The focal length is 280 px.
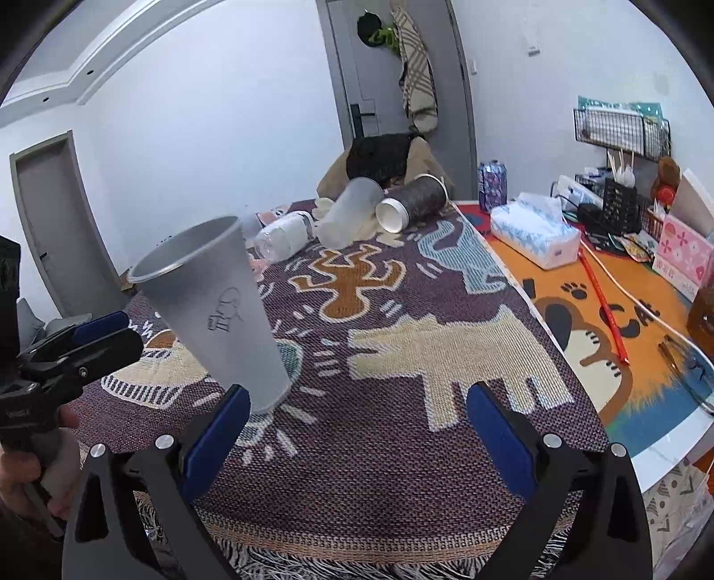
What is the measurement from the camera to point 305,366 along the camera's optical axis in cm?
25.5

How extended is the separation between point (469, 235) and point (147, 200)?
254.1cm

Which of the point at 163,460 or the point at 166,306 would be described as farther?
the point at 166,306

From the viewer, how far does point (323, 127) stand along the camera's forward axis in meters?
1.52

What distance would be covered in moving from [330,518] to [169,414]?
0.20 meters

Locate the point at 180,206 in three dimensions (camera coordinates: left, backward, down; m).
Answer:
(1.439, -1.804, -0.811)

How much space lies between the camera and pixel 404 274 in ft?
1.18

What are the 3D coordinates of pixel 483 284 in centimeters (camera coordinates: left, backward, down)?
(-15.6, -31.1, -2.6)

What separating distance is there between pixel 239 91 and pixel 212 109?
0.807ft

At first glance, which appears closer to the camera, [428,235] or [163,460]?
[163,460]

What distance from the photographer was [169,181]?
1.67 m

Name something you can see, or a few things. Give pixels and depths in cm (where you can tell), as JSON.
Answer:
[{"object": "dark paper cup", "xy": [415, 201], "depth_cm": 46.0}, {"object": "clear cup", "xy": [353, 210]}, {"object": "rug", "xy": [402, 339], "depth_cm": 26.1}, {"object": "tissue box", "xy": [536, 232], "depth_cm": 31.9}]

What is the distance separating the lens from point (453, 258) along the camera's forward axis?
0.38 metres

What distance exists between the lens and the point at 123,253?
79.48 inches

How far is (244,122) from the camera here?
146.6 cm

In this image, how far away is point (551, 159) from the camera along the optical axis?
0.79 m

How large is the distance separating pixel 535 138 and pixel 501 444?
51.87 inches

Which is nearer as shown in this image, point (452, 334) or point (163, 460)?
point (163, 460)
